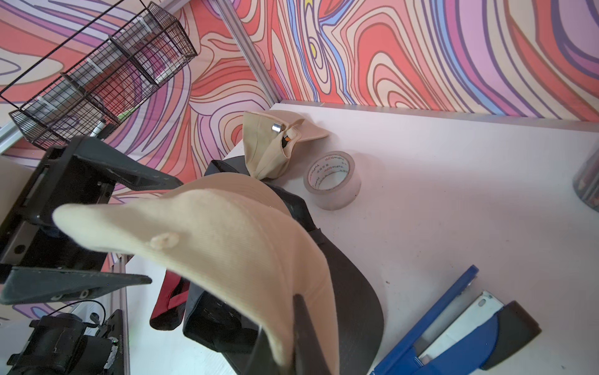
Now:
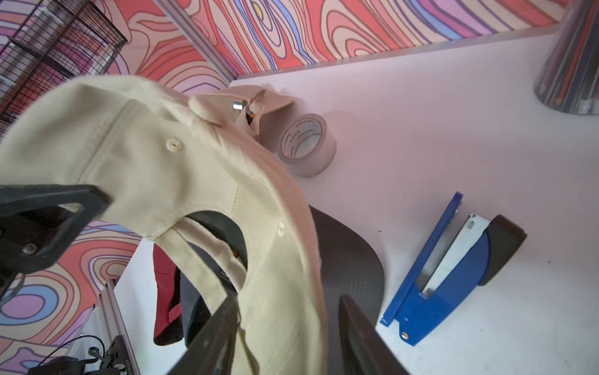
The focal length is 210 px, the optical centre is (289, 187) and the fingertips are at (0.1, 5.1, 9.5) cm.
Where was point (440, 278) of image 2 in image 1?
[440, 348]
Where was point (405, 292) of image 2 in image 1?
[401, 351]
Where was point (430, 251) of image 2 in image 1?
[434, 317]
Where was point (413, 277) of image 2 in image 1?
[412, 339]
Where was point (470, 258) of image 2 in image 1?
[475, 337]
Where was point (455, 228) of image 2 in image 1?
[465, 302]
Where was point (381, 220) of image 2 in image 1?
[391, 271]
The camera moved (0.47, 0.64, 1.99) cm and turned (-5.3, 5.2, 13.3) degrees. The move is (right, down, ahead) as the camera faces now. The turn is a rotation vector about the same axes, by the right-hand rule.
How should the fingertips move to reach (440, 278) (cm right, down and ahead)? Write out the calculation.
Match in image 1: (440, 348)
Lens distortion: small
With the camera's turn undone = (440, 348) rotated by (5.3, -5.2, -13.3) degrees = (432, 279)
Disparity in x = 432 - 440 = -8 px, too small to triangulate
Estimated depth ≈ 21.1 cm
Right of the camera ≈ 15.2 cm
Down from the camera ≈ 8.6 cm
From the fingertips = (right, down, depth) - fingertips = (15.2, 8.6, 21.1) - (0.1, 5.1, 9.5) = (15.1, 3.5, 11.6) cm
If I closed now, would that point be between the fingertips? no
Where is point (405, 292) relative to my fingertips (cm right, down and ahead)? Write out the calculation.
Match in image 1: (401, 351)
Lens distortion: small
With the camera's turn undone = (401, 351) rotated by (5.3, -5.2, -13.3) degrees = (401, 291)
Disparity in x = 401 - 405 = -4 px, too small to triangulate
Estimated depth ≈ 21.7 cm
Right of the camera ≈ 12.1 cm
Down from the camera ≈ 10.2 cm
From the fingertips = (right, down, depth) - fingertips = (12.1, 10.2, 21.7) - (0.1, 5.1, 9.5) = (12.0, 5.1, 12.2) cm
If I closed now, would that point be between the fingertips? no
